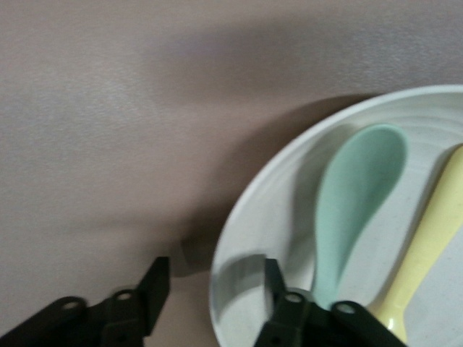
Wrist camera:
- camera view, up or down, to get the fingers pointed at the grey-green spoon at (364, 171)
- Head up to aim at the grey-green spoon.
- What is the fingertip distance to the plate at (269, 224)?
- 4.9 cm, roughly.
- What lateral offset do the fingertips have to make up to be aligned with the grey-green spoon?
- Around 7.2 cm to the right.
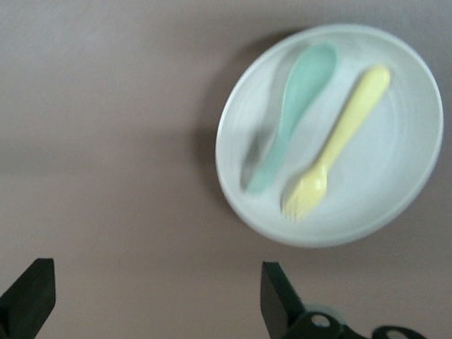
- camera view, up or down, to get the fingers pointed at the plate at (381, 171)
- Head up to aim at the plate.
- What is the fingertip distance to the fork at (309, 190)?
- 21.9 cm, roughly.
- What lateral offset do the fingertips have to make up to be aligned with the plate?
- Around 20.6 cm to the right.
